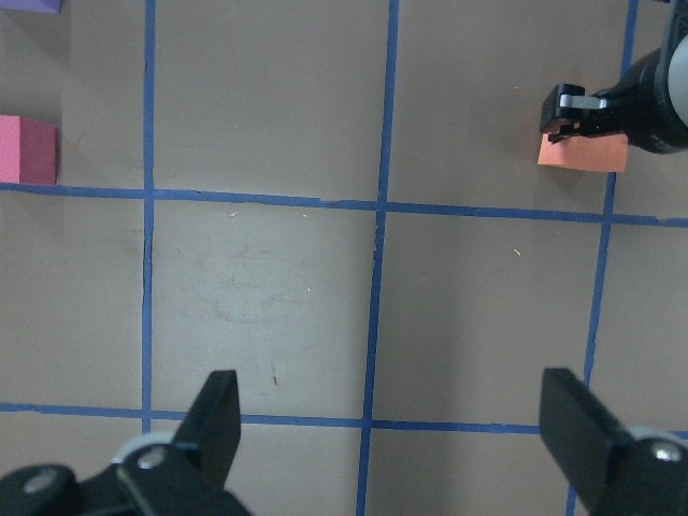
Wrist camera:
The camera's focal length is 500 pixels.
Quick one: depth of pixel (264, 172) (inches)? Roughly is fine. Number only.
20
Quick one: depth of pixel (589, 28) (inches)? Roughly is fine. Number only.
20
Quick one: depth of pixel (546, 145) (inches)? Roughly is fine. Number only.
19
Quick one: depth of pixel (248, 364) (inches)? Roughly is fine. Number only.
21
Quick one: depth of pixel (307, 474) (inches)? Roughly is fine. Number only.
22
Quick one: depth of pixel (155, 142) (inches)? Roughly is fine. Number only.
20
